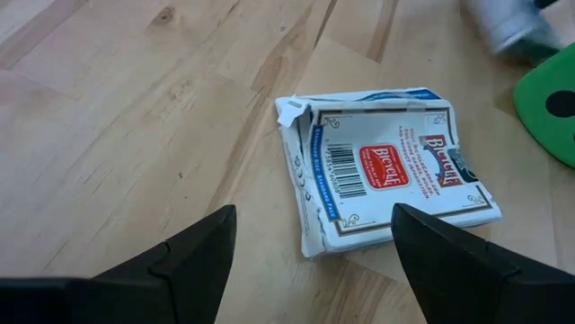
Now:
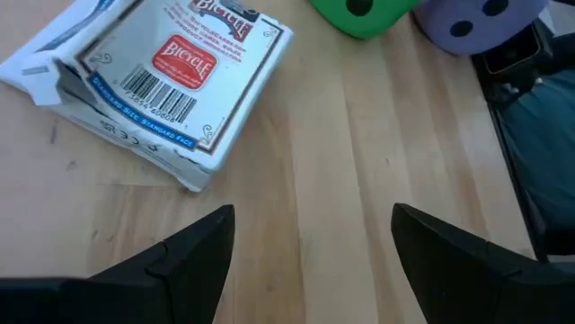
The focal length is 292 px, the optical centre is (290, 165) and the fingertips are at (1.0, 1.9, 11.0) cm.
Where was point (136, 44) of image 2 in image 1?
[360, 131]
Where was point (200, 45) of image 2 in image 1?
[405, 165]
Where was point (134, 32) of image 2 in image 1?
[366, 124]
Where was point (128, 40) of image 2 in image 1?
[358, 126]
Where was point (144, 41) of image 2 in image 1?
[367, 133]
